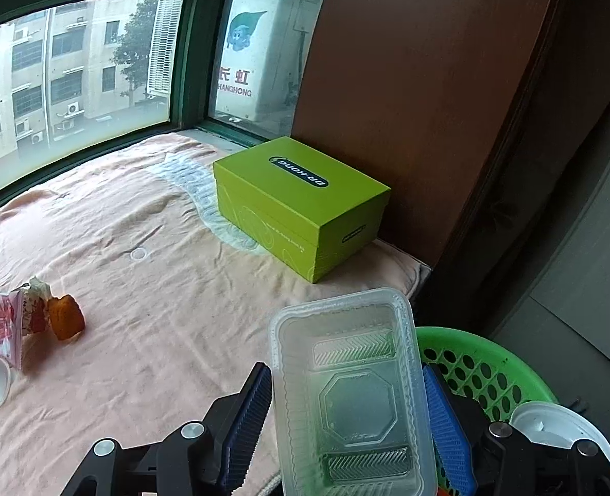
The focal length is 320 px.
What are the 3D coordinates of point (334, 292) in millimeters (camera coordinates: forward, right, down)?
(376, 36, 53)

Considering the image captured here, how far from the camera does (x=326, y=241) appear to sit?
35.0cm

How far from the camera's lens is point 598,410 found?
0.483m

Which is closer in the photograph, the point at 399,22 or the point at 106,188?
the point at 399,22

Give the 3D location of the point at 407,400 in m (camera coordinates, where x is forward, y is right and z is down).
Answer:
(0.103, 0.038, 0.056)

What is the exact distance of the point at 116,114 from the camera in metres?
0.652

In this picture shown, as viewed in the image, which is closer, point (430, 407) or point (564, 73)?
point (430, 407)

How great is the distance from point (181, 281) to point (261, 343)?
0.129 meters

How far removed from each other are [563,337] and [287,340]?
717mm

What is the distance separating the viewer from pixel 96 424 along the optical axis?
0.204 meters

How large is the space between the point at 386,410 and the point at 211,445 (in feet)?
0.243

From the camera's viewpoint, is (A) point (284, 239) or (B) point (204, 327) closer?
(B) point (204, 327)

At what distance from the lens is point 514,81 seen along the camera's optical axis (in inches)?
10.69

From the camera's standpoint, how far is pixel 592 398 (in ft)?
1.614

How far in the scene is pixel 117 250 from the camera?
384mm

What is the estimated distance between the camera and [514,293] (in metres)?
0.612

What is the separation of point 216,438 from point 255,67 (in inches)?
42.26

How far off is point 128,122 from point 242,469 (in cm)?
86.6

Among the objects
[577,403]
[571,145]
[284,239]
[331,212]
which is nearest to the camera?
[331,212]

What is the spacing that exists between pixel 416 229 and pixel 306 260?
177 mm

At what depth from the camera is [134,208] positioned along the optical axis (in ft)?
1.521

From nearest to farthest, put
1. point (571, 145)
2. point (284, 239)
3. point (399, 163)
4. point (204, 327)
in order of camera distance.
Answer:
point (204, 327)
point (284, 239)
point (399, 163)
point (571, 145)

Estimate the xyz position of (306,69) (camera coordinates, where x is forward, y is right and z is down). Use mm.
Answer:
(438, -6, -278)
